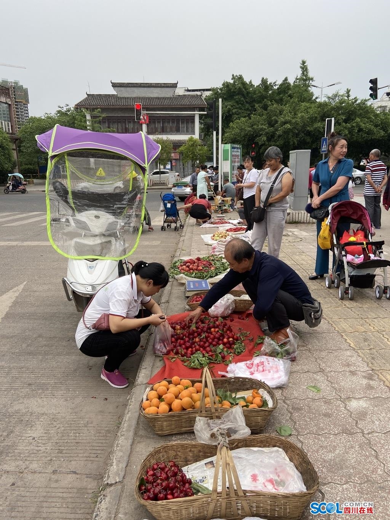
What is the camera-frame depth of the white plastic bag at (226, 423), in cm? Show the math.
Opposite edges: (194, 434), (245, 420)
True span parallel to the image plane ≈ 33.2 cm
Apparent span = √((245 − 194)² + (434 − 420)²) = 53 px
Focal length ≈ 370 px
Distance = focal length × true span / apparent span = 370 × 33.2 / 53 = 231.8 cm
